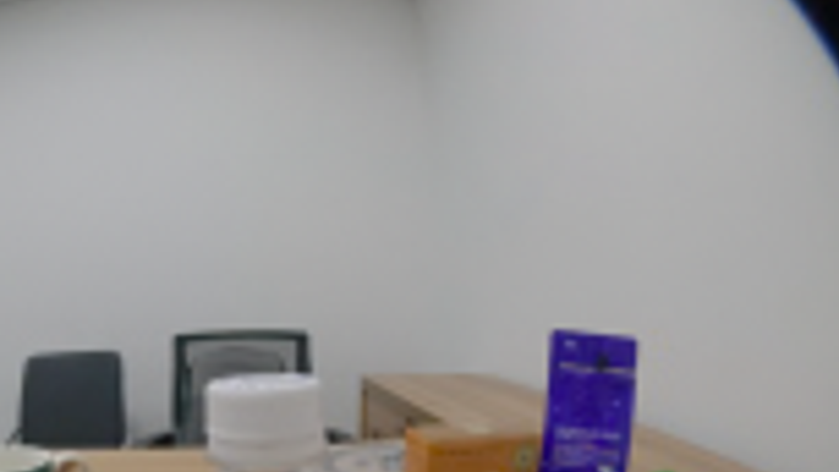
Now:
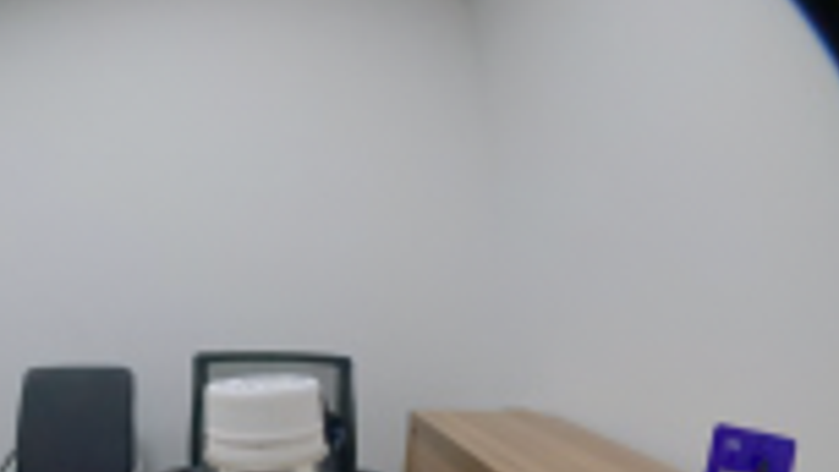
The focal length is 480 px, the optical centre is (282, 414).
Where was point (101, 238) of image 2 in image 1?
[88, 241]
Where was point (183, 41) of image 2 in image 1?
[155, 61]
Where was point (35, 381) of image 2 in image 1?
[34, 367]
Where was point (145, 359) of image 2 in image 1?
[131, 343]
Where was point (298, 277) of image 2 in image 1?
[262, 267]
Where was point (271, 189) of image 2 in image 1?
[235, 191]
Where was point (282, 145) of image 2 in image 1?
[244, 152]
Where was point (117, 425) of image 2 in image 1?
[109, 401]
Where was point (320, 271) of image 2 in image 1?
[281, 261]
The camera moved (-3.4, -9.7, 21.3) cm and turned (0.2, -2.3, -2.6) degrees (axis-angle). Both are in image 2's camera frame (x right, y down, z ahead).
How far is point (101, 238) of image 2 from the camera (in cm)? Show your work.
Same point in image 1: (88, 241)
Lens distortion: too large to triangulate
Depth ≈ 145.1 cm
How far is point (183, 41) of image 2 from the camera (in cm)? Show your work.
Same point in image 1: (155, 61)
Lens distortion: too large to triangulate
Depth ≈ 132.0 cm
